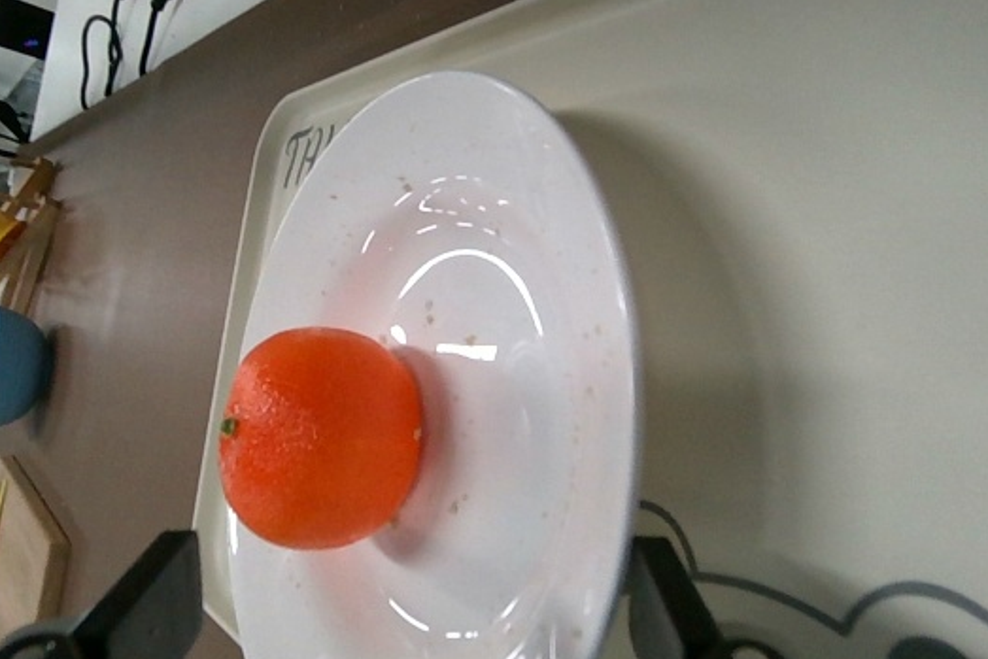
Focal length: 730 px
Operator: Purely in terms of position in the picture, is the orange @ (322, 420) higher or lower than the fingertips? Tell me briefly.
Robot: The orange @ (322, 420) is higher in the picture.
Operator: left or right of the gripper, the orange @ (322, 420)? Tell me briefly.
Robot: Going by the photo, left.
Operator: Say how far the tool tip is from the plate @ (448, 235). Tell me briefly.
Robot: Around 4.5 inches, I'd say.
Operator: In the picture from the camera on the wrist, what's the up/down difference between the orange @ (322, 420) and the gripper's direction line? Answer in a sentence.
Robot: The orange @ (322, 420) is 0.5 inches up.
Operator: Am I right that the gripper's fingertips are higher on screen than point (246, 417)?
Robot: No.
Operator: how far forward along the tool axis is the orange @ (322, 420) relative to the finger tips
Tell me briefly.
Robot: About 2.2 inches along the axis.
